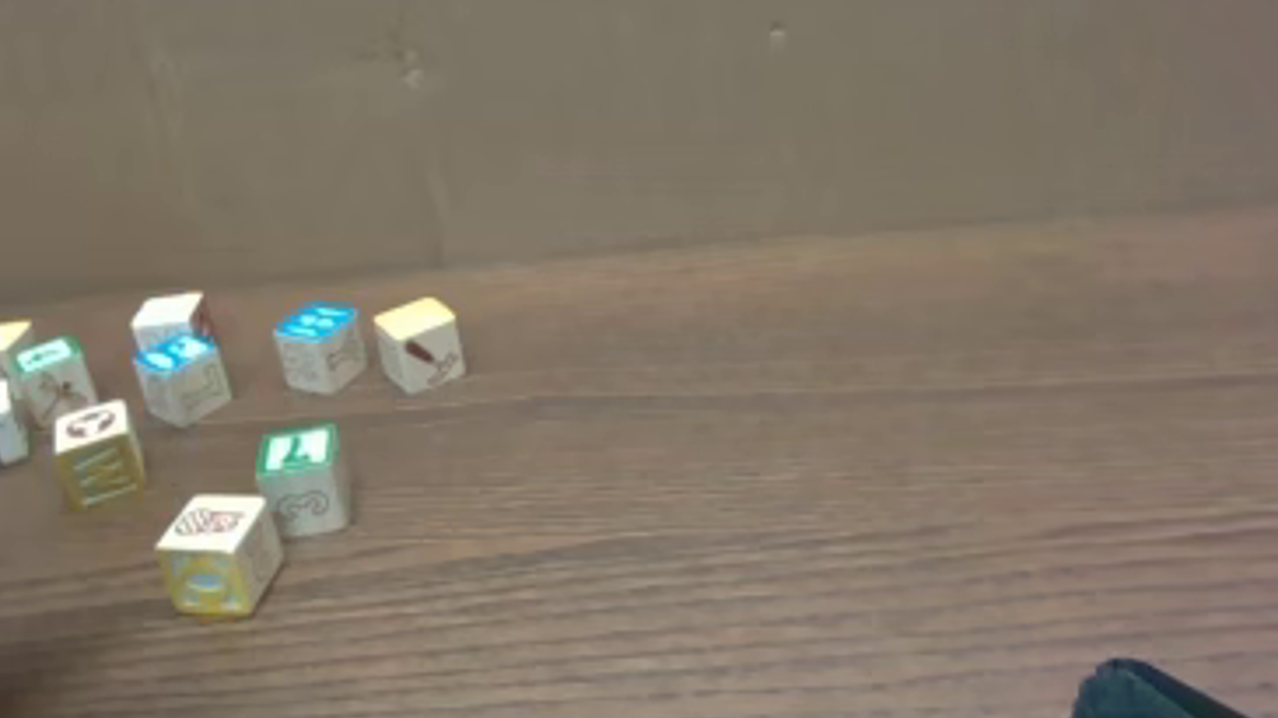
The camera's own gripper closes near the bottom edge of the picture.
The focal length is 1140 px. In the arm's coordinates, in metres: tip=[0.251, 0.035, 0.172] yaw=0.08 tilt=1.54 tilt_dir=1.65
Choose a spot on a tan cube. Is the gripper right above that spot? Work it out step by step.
Tan cube: pixel (96, 443)
Where the gripper would land: below the image
Gap right in the image ≈ -0.207 m
Gap up in the image ≈ 0.326 m
Image right, in the arm's axes = (cos(yaw), sin(yaw)) = (cos(0.08), sin(0.08)) = (0.997, 0.080)
Image up, in the arm's axes = (-sin(yaw), cos(yaw)) = (-0.080, 0.997)
Move = gap right × image right + gap up × image up = -0.207 × (0.997, 0.080) + 0.326 × (-0.080, 0.997) = (-0.232, 0.308) m
Goal = tip + move = (0.251, 0.035) + (-0.232, 0.308) = (0.019, 0.343) m
Distance to move = √((-0.232)² + 0.308²) = 0.386 m
Lined up (within 0.02 m)? 0.386 ≥ 0.02, so no
